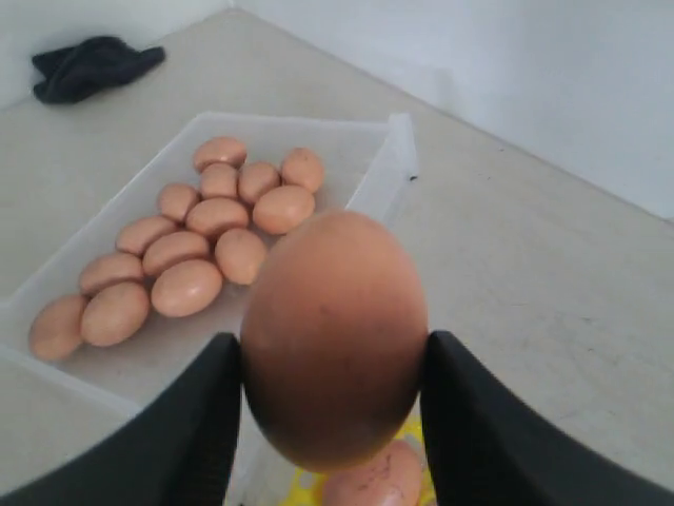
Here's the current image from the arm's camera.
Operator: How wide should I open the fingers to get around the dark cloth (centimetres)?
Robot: 8.2
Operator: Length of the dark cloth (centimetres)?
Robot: 20.2
